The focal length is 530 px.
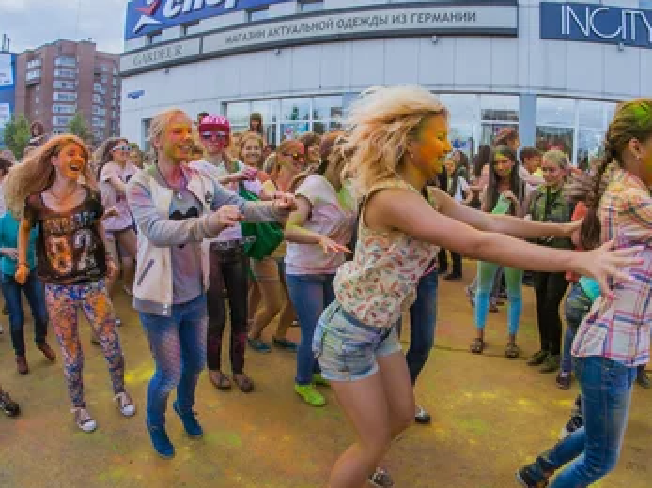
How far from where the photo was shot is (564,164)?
4.15 meters

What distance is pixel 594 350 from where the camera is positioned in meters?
2.06

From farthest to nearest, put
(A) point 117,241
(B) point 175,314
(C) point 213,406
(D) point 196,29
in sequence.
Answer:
(D) point 196,29 > (A) point 117,241 > (C) point 213,406 > (B) point 175,314

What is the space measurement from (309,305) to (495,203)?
2262 mm

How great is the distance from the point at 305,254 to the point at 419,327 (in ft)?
2.97

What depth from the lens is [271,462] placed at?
325 cm

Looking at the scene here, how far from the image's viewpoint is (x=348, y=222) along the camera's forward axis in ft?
11.7

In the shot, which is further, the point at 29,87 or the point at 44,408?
the point at 29,87

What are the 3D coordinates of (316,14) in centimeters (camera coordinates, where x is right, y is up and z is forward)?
(-22, 758, 1776)

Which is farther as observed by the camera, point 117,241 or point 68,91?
point 68,91

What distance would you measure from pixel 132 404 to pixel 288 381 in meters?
1.13

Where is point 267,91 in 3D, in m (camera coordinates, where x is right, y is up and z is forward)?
(-1.94, 5.38, 19.14)

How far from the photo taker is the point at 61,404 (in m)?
4.17

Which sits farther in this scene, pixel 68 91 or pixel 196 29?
pixel 68 91

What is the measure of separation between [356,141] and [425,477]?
6.62ft

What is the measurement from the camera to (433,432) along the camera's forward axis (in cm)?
348

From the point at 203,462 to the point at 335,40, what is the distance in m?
16.4

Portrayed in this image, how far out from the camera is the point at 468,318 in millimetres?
5872

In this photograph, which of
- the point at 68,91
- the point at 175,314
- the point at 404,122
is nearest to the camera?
the point at 404,122

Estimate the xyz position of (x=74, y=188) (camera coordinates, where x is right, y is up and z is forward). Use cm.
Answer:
(-163, 36, 377)

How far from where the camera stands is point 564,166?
4.14 m

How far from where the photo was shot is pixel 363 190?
2.15 m

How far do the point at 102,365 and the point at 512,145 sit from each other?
4152mm
